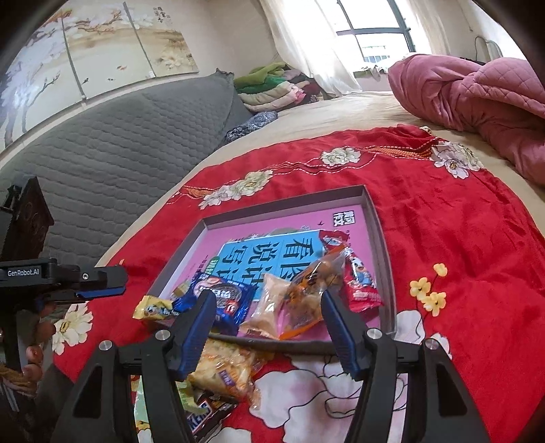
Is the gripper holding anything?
No, the black gripper fingers look empty.
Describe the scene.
A shallow box with several shiny snack packets in it sits on a bed, with more packets lying in front of it. The bed has a red floral cover, a grey headboard and some folded fabric near a window. Black gripper fingers reach in from the bottom, and another black device is at the left edge.
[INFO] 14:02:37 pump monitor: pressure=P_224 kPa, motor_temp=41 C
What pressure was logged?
The logged pressure was P_224 kPa.
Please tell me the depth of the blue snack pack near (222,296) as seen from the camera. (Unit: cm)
20.9 cm
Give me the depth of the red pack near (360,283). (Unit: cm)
16.5 cm
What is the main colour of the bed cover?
Red
